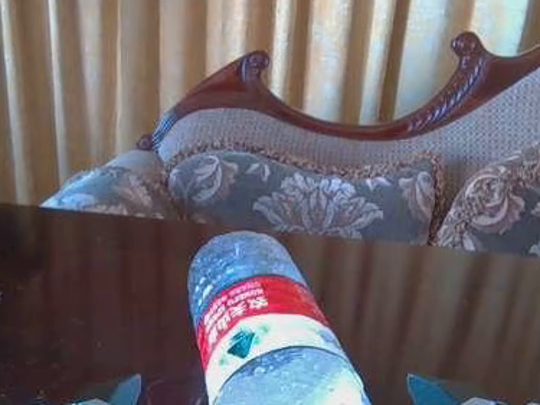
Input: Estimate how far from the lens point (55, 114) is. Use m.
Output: around 2.29 m
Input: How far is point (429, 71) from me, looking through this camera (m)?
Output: around 2.10 m
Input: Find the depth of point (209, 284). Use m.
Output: around 0.29 m
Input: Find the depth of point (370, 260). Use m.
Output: around 0.46 m
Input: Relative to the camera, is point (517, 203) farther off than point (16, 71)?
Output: no
